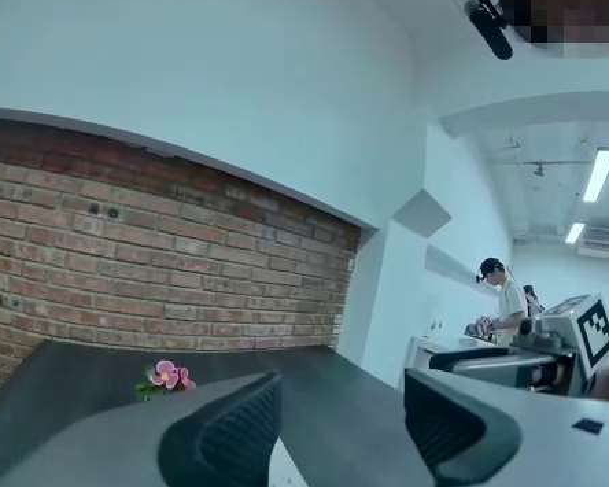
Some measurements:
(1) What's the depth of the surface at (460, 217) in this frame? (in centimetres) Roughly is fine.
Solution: 156 cm
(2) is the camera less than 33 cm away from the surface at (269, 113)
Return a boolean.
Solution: false
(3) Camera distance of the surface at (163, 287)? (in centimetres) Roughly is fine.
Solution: 66 cm
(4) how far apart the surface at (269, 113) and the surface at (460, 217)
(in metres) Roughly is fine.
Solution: 1.76 m
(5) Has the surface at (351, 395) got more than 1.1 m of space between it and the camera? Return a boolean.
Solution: false
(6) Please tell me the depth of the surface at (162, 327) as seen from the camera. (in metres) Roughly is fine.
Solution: 0.65 m
